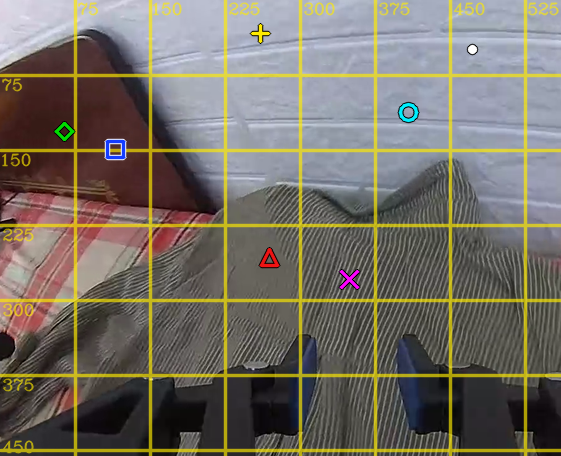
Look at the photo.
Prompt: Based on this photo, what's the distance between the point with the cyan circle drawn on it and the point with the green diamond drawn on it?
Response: About 430 mm.

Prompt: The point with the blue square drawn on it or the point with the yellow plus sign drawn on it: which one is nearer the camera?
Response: The point with the yellow plus sign drawn on it.

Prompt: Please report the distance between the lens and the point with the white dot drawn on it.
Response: About 244 mm.

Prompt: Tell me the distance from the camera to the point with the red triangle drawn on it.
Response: About 392 mm.

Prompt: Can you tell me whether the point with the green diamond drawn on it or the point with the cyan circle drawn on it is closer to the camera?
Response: The point with the cyan circle drawn on it.

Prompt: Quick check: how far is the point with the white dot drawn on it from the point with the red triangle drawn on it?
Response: About 232 mm.

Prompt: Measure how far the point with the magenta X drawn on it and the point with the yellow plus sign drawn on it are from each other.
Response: About 195 mm.

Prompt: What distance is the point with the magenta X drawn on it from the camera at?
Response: About 349 mm.

